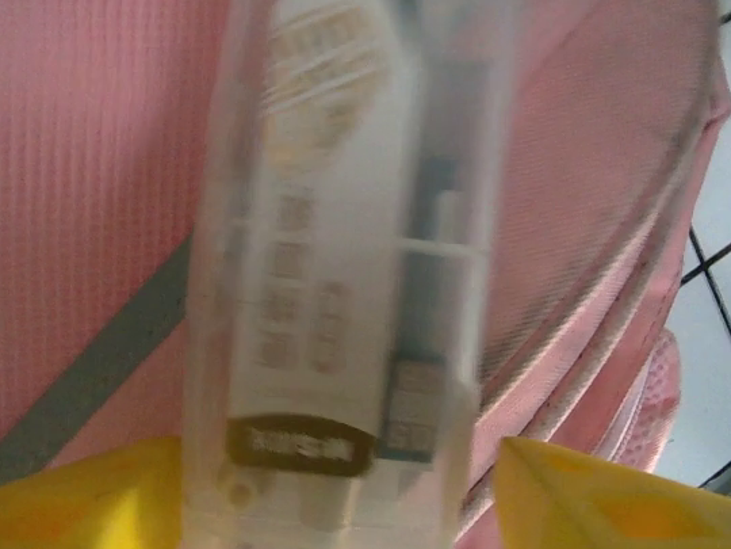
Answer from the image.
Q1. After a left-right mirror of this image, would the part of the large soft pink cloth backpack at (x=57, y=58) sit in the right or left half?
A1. Right

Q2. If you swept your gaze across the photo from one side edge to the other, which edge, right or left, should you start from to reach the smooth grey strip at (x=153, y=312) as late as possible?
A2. Right

